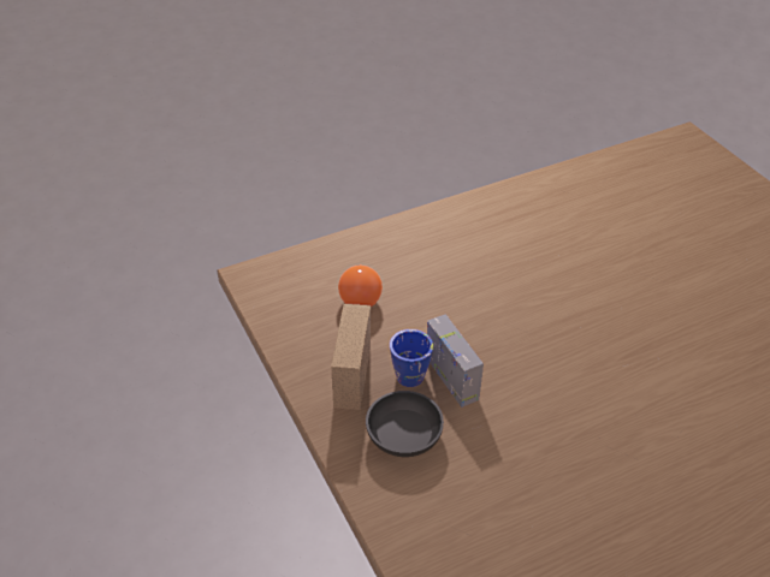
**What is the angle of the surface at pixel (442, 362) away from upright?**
~0°

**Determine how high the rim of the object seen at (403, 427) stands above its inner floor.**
~1 inch

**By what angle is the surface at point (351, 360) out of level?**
~0°

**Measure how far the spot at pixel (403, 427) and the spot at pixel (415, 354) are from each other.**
~5 inches

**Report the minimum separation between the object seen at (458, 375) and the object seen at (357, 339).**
~3 inches

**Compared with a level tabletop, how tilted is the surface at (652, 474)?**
~0°

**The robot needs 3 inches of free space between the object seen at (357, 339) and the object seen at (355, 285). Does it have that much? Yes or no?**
no

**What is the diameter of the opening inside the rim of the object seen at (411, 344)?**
~2 inches

